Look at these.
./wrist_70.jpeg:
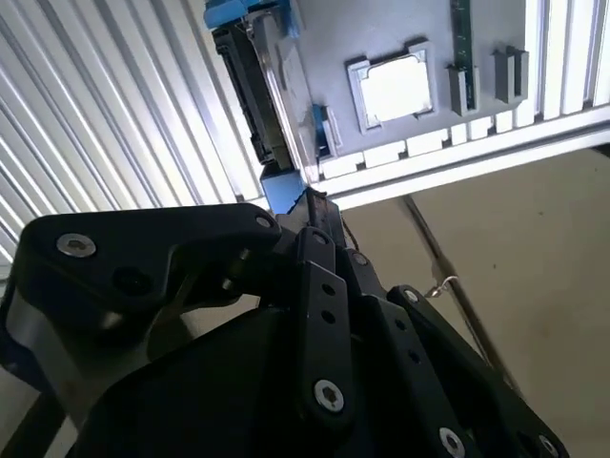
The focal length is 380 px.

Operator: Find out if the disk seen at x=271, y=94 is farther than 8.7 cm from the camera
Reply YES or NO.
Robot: YES
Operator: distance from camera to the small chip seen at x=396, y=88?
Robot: 29.3 cm
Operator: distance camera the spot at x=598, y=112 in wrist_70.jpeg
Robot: 32.0 cm
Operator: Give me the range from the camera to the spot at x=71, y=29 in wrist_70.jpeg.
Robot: 28.9 cm
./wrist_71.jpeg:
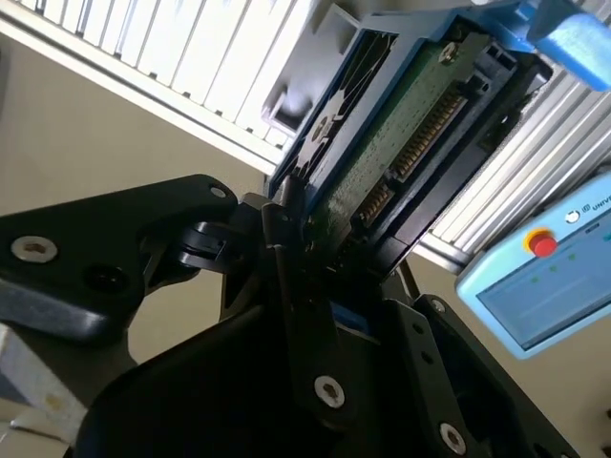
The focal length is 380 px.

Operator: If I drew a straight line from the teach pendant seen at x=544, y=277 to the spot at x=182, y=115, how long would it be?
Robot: 52.2 cm
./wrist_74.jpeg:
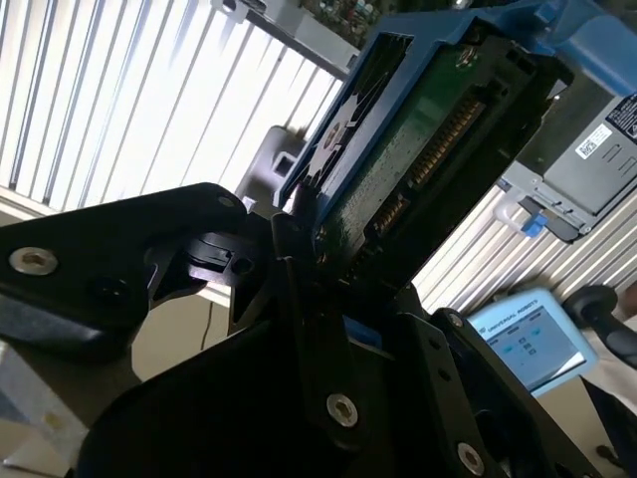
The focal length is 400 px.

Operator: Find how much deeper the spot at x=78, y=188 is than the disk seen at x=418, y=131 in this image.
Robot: 39.8 cm
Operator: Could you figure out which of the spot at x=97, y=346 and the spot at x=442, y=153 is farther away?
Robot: the spot at x=442, y=153
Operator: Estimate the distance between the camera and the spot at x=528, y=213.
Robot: 36.0 cm
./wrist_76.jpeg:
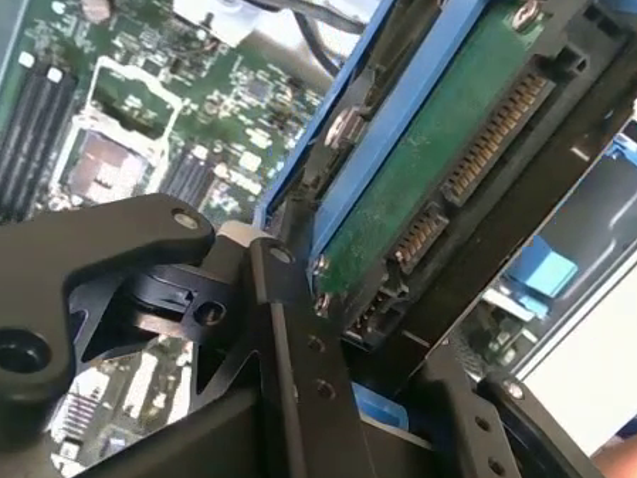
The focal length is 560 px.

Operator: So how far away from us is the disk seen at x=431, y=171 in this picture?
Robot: 10.9 cm
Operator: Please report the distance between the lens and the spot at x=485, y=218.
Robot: 10.2 cm
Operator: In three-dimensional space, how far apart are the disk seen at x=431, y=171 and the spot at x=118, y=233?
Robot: 5.9 cm
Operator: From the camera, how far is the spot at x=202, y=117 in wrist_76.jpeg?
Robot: 44.9 cm
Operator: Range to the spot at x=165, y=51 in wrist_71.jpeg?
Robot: 41.2 cm
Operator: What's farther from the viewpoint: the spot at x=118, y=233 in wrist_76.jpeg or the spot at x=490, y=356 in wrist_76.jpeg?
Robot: the spot at x=490, y=356 in wrist_76.jpeg
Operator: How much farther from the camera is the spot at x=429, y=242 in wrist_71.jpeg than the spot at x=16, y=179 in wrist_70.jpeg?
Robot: 17.1 cm
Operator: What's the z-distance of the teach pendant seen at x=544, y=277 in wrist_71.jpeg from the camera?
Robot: 51.9 cm
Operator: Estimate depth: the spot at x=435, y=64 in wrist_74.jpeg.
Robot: 10.5 cm
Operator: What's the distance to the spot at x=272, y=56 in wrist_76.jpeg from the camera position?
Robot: 44.2 cm
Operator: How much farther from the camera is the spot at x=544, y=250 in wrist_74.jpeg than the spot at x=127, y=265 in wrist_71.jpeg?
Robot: 46.9 cm
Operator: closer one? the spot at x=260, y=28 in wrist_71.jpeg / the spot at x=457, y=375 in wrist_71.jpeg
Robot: the spot at x=457, y=375 in wrist_71.jpeg
